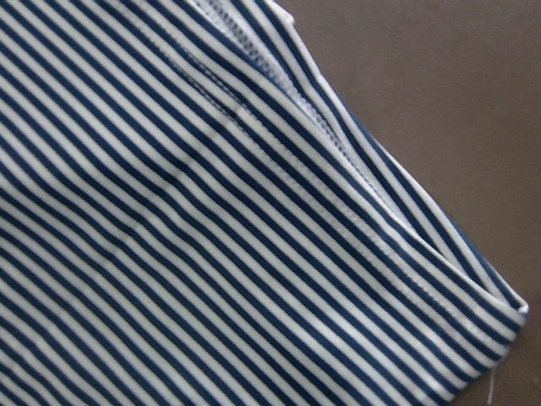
The camera sees point (379, 322) at a depth of 143 millimetres.
The depth of point (343, 32) is 151 millimetres.
Relative to the camera, point (448, 43) sits at a depth of 151 millimetres.
In this image, the depth of point (199, 127) is roughly 144 millimetres.
From the viewpoint of this photo, point (285, 276) is 144 millimetres away.
In camera coordinates, point (210, 336) has a depth of 143 millimetres.
The Euclidean distance from point (285, 276) to point (379, 322) measures 38 millimetres.
